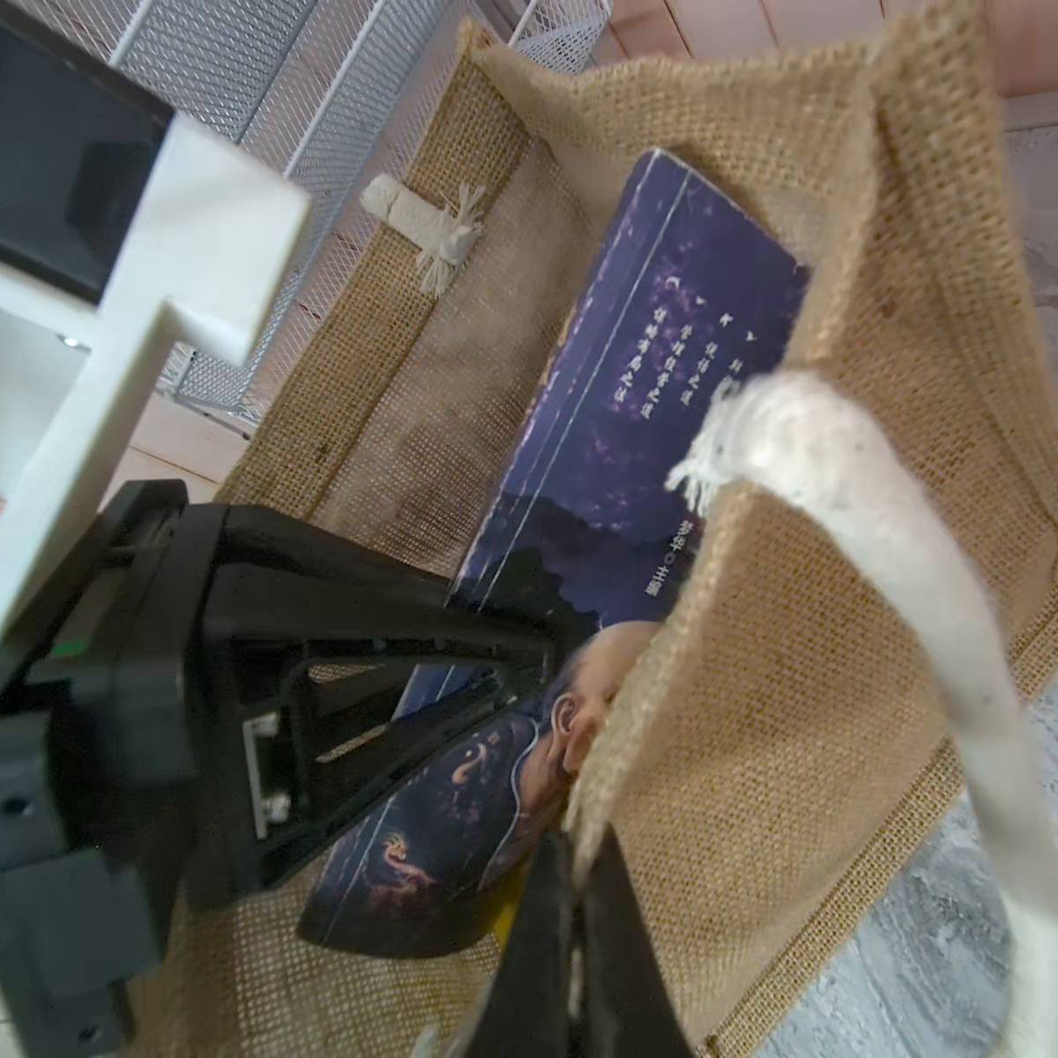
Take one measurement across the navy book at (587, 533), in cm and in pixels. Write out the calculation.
True span ~ 19.5 cm
Edge pixels: (400, 957), (734, 205)
Apparent span = sqrt((734 - 400)**2 + (957 - 205)**2) = 823 px
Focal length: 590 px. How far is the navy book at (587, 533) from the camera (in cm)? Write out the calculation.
Distance from the camera = focal length * true span / apparent span = 590 * 19.5 / 823 = 14.0 cm
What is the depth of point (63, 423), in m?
0.097
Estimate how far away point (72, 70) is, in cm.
9.6
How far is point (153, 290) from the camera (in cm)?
10.3
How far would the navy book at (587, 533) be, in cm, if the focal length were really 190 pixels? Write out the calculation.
Distance from the camera = focal length * true span / apparent span = 190 * 19.5 / 823 = 4.5 cm
